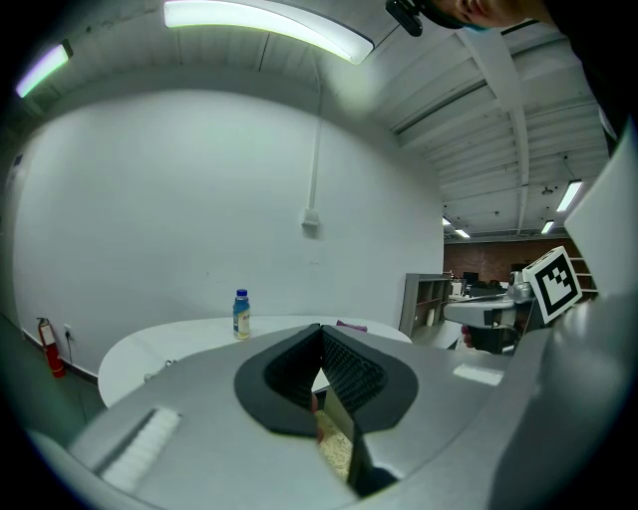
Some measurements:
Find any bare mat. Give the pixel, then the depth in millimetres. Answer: I don't see any bare mat in this image.
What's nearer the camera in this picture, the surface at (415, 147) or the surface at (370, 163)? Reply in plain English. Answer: Of the surface at (415, 147) and the surface at (370, 163), the one in front from the camera's view is the surface at (370, 163).
